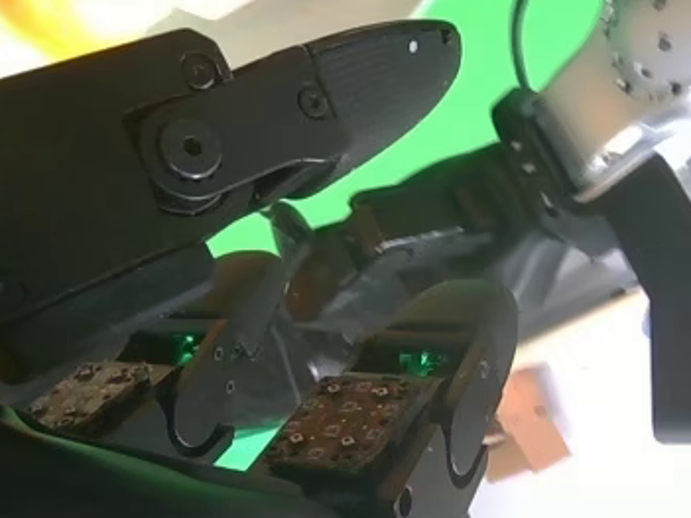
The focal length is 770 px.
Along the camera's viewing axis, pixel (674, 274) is 26.0 cm out.
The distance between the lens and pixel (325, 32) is 28.8 cm.
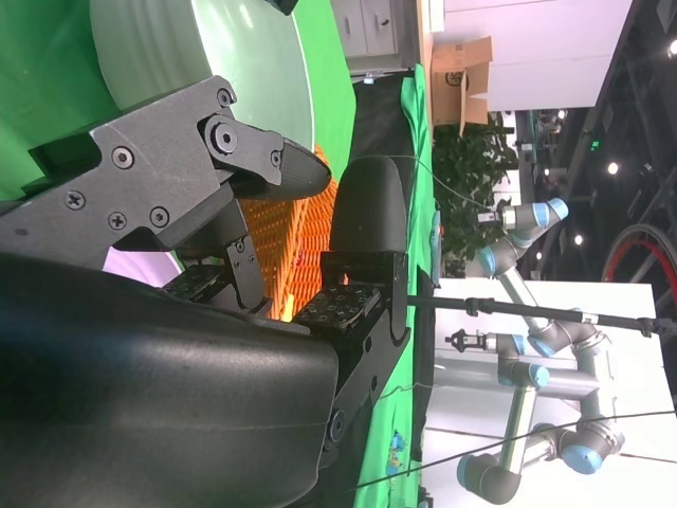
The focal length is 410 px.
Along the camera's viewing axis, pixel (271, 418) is 9.0 cm out.
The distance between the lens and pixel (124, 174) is 9.1 cm.
